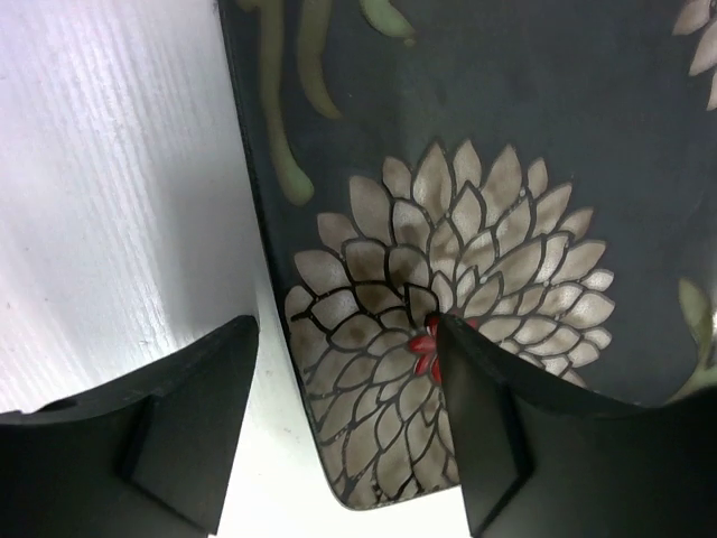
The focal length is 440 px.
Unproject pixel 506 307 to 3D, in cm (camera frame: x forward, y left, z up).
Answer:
(15.9, -5.3, -1.2)

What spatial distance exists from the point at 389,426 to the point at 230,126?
0.113m

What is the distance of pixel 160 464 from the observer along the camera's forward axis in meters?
0.080

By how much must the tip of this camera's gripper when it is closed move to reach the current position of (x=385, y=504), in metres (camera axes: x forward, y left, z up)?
(0.009, -0.015, -0.067)

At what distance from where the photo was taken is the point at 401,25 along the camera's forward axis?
4.54 inches

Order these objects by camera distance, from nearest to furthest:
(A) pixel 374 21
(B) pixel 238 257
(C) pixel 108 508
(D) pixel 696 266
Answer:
(C) pixel 108 508, (A) pixel 374 21, (B) pixel 238 257, (D) pixel 696 266

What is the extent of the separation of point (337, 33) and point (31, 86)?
0.271 ft

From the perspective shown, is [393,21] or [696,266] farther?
[696,266]

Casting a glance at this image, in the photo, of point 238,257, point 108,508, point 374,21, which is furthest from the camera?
point 238,257

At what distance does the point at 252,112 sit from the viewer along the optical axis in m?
0.115

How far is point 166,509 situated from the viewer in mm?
83

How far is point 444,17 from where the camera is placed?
118 mm

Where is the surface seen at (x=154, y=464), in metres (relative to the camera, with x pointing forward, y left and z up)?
(0.078, 0.037, -0.034)

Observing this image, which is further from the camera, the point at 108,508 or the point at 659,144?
the point at 659,144

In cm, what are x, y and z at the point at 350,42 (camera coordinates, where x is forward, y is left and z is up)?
(11.4, 0.3, 6.1)

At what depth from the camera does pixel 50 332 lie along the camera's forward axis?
0.460 feet

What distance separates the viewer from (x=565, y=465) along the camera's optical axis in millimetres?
57

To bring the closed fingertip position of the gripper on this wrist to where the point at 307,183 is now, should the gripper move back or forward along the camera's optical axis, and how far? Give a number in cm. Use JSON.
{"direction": "back", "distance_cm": 2.7}

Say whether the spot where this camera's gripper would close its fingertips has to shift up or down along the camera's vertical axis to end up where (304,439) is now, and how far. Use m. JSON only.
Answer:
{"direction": "down", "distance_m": 0.050}

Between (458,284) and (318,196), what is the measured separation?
0.058m

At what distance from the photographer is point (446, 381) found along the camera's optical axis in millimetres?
131

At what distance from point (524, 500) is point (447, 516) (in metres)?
0.161

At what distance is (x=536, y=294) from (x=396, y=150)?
0.251 feet

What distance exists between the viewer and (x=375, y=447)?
6.15 inches

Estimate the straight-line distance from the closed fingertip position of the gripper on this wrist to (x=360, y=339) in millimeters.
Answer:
9

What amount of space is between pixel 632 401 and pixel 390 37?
0.574ft

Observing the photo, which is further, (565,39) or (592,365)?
(592,365)
